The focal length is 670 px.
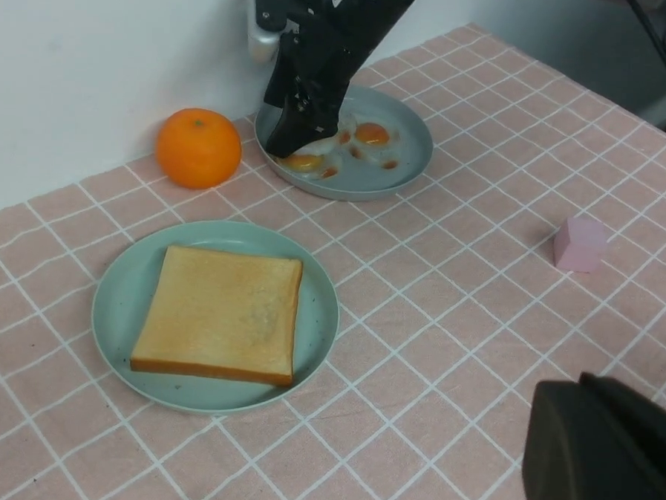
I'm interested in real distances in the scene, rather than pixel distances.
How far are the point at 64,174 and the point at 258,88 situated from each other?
8.98 inches

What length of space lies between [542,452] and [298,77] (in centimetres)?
52.8

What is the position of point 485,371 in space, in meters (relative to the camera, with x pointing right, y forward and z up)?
(0.127, 0.561, -0.101)

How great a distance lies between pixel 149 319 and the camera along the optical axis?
1.659 ft

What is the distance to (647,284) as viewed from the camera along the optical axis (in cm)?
66.8

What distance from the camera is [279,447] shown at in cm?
48.1

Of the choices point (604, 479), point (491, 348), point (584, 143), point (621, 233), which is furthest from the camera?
point (584, 143)

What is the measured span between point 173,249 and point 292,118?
167mm

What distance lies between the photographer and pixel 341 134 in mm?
728

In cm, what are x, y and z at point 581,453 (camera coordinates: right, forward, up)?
(3.4, 9.4, -2.8)

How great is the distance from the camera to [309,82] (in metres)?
0.590

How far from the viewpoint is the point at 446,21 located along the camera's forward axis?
3.049ft

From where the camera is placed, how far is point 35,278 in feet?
1.851

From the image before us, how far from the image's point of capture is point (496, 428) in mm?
522

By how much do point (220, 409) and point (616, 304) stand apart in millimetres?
388

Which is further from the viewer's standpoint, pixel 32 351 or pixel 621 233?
pixel 621 233

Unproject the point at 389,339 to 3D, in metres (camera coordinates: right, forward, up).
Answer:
(0.048, 0.572, -0.076)

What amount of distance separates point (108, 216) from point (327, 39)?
10.32 inches

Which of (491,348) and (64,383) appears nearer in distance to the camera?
(64,383)

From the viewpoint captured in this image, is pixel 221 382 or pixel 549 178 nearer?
pixel 221 382

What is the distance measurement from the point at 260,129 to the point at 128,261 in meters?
0.218

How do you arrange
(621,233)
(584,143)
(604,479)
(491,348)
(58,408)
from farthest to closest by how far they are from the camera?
(584,143), (621,233), (491,348), (58,408), (604,479)

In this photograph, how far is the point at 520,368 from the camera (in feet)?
1.869
